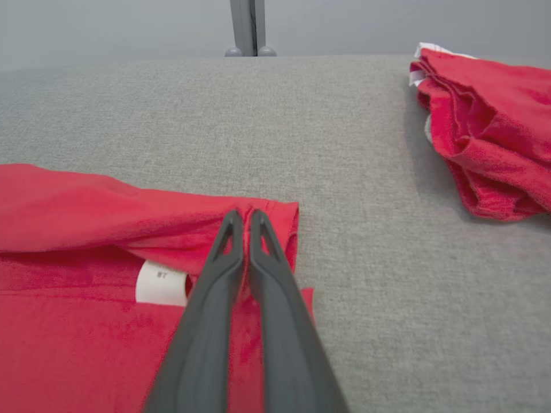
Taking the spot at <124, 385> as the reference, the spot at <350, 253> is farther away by 2.0 inches.
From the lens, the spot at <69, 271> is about 5.3 inches away.
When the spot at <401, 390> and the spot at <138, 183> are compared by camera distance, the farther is the spot at <138, 183>.
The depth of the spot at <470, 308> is 5.6 inches.
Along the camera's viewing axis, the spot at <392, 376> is 5.0 inches out.
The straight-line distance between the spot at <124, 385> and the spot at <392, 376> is 4.5 inches.
